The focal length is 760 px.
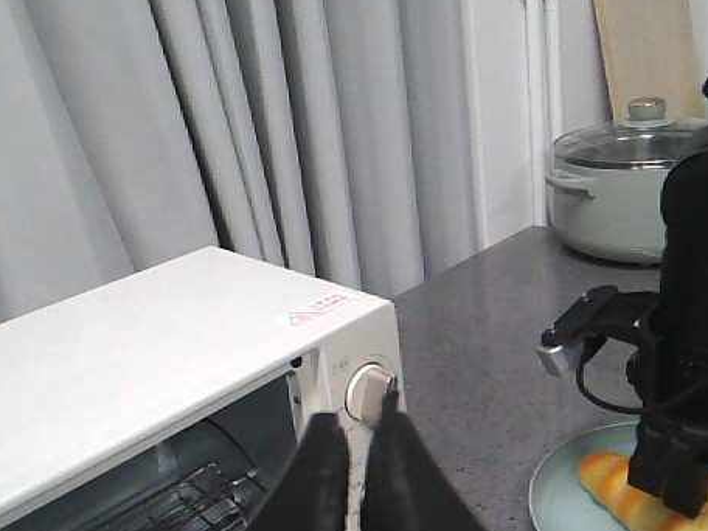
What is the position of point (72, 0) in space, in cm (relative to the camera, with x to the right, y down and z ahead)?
(-24.6, -23.1, 67.1)

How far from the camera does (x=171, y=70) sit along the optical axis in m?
0.74

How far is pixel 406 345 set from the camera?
2.678 feet

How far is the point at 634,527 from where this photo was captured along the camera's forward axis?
1.688 ft

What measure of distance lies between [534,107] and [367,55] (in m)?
0.29

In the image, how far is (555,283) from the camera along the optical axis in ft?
2.98

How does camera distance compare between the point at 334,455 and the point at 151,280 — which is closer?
the point at 334,455

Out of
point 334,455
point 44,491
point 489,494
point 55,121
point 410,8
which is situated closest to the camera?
point 334,455

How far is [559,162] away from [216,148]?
17.21 inches

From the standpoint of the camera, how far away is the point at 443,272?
986 millimetres

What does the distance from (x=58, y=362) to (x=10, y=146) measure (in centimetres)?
26.4

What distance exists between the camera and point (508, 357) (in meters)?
0.76

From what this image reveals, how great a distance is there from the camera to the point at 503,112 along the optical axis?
1.03 meters

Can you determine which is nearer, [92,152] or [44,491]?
[44,491]

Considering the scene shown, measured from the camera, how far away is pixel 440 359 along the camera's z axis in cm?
78.0

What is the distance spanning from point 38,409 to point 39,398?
1.2cm

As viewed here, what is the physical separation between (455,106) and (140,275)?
0.55 m

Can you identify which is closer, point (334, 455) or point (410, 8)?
point (334, 455)

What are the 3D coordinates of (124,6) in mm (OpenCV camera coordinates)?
(-206, -233, 690)

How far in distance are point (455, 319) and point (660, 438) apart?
404 mm

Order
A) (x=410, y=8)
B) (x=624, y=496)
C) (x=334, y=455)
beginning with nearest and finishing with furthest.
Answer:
(x=334, y=455) → (x=624, y=496) → (x=410, y=8)

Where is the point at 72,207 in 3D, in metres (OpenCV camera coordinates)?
(-0.241, -0.050, 0.657)

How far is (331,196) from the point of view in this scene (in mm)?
903
